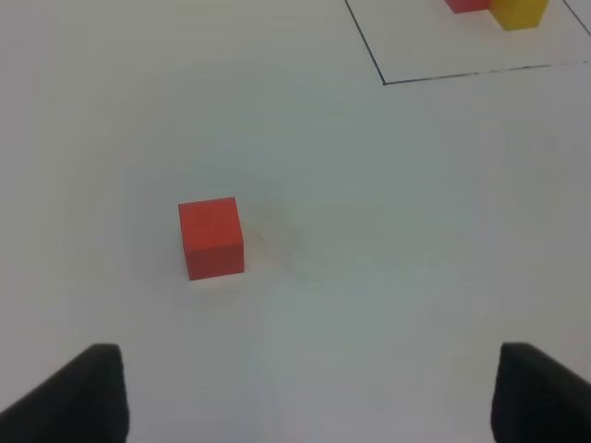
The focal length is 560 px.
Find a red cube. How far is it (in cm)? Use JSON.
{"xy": [210, 223], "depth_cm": 37.1}
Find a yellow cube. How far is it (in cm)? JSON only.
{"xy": [513, 14], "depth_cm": 60.0}
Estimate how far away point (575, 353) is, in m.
0.393
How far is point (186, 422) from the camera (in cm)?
33.8
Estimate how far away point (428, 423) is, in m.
0.352
